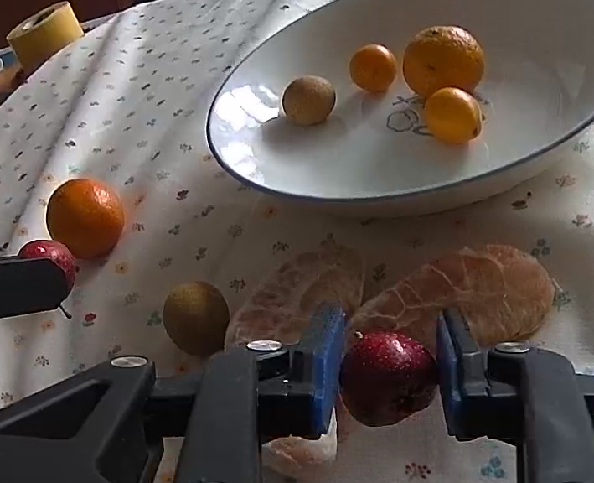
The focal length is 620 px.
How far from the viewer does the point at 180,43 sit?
0.514m

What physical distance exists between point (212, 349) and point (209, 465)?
0.172 m

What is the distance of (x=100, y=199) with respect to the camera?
308 millimetres

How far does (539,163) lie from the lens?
0.206 m

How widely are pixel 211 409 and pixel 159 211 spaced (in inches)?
10.09

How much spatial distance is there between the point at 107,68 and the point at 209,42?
91mm

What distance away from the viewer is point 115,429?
7.6cm

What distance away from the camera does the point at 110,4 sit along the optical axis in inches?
42.83

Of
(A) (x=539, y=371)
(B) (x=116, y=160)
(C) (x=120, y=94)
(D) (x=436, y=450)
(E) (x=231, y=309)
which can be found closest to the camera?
(A) (x=539, y=371)

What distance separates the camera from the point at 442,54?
280 mm

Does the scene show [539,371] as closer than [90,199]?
Yes

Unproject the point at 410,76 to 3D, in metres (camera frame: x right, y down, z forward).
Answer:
(0.055, -0.080, 0.293)

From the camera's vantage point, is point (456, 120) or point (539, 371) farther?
point (456, 120)

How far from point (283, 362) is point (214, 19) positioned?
48.3cm

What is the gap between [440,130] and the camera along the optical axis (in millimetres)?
270

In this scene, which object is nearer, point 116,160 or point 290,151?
point 290,151

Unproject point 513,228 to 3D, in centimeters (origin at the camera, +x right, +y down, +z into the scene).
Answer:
(8.3, -0.4, 23.1)

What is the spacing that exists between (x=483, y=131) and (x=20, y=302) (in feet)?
0.681

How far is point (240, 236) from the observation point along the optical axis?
29.0 centimetres

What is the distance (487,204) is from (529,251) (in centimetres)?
3.4

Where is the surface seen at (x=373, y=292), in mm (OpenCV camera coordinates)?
(29, 19, 237)

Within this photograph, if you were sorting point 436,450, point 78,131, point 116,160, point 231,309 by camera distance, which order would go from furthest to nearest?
1. point 78,131
2. point 116,160
3. point 231,309
4. point 436,450

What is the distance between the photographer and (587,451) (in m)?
0.065
